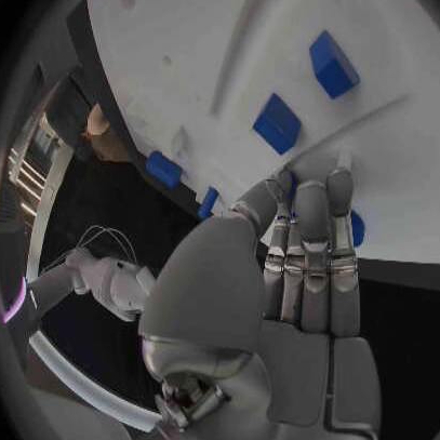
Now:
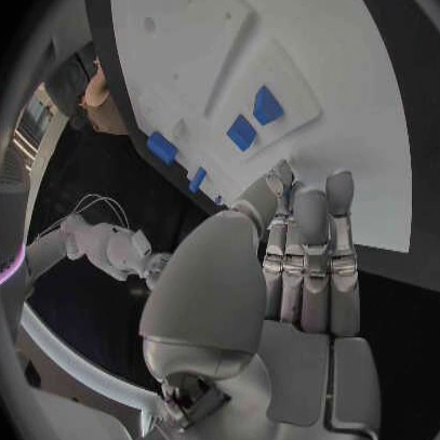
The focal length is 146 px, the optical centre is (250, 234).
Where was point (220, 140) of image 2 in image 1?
[238, 144]
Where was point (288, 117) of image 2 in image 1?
[363, 88]
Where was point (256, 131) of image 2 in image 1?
[300, 120]
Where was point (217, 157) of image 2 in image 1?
[233, 171]
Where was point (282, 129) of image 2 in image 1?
[349, 112]
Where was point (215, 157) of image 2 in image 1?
[230, 172]
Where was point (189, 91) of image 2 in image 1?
[188, 78]
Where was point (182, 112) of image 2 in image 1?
[181, 117]
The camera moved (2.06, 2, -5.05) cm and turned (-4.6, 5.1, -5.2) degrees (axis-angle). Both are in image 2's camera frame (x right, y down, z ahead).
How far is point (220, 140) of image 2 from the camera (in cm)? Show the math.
Match in image 1: (238, 144)
Lens distortion: too large to triangulate
Depth by eye ~ 16.1 cm
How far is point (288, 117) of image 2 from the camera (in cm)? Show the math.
Match in image 1: (363, 88)
Lens distortion: too large to triangulate
Depth by eye ~ 9.0 cm
